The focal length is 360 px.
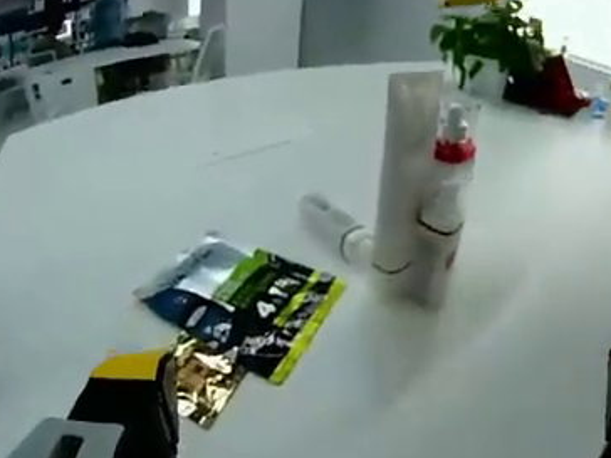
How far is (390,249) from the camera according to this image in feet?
0.879

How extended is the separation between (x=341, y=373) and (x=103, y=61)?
99.69 inches

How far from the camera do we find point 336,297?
30.4 cm

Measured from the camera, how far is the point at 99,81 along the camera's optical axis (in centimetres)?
193.2

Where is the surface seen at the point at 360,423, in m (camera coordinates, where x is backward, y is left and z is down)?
(-0.207, -0.028, 0.128)

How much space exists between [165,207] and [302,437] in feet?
1.067

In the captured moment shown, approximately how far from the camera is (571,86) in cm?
82.3

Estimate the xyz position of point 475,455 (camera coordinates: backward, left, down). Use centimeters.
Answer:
(-17.5, -9.7, 15.0)

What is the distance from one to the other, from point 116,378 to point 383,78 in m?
1.183

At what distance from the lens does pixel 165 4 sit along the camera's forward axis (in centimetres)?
447.6

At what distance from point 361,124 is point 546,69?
2.262 feet

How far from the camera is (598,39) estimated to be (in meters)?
1.441

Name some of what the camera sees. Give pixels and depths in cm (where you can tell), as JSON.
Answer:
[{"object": "red collar", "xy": [455, 151], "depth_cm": 24.6}, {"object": "white worktop", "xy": [99, 193], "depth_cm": 45.8}, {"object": "small clear bottle", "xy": [336, 227]}, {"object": "tall white tube", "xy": [403, 176], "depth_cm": 23.0}]

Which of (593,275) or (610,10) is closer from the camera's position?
(593,275)

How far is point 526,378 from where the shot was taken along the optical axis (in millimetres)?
214

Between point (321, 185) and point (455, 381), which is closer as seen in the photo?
point (455, 381)

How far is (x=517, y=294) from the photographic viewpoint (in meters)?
0.287

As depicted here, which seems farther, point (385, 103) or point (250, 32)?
point (250, 32)
